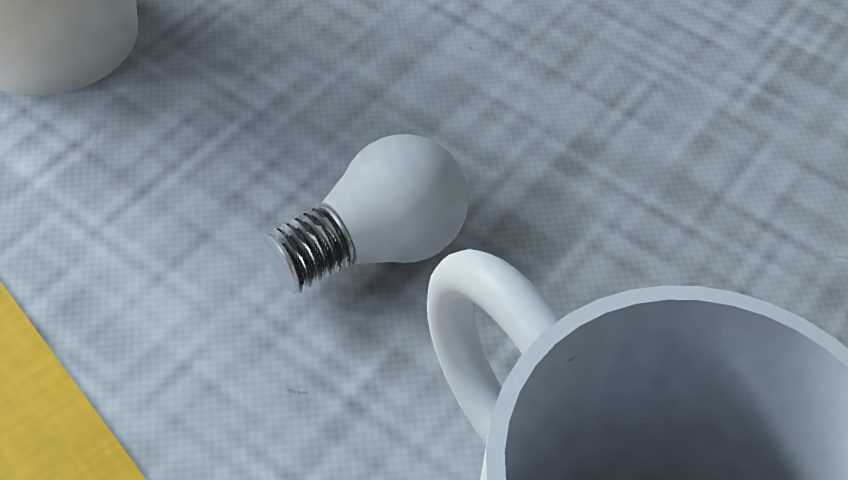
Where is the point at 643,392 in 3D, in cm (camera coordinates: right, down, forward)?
(4.3, 3.0, 23.0)

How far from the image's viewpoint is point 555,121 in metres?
0.33

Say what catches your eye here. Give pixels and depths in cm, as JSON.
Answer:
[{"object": "mug", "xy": [641, 382], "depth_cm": 22.7}]

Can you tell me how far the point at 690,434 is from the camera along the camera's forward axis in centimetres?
24.0

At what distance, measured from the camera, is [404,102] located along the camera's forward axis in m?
0.34

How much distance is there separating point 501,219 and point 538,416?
0.10 m

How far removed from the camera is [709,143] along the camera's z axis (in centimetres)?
33.0

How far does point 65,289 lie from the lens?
294mm

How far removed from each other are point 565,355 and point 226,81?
170mm

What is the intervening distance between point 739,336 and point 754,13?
7.23 inches

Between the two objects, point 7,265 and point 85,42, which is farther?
point 85,42

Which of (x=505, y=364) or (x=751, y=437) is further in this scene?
(x=505, y=364)

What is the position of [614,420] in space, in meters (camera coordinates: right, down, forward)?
(0.039, 0.037, 0.239)

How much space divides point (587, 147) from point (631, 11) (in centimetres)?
5.9

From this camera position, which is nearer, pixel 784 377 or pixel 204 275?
pixel 784 377

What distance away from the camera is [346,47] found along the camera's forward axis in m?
0.35

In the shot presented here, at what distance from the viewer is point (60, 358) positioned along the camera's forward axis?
28.2 cm

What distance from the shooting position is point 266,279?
297 mm
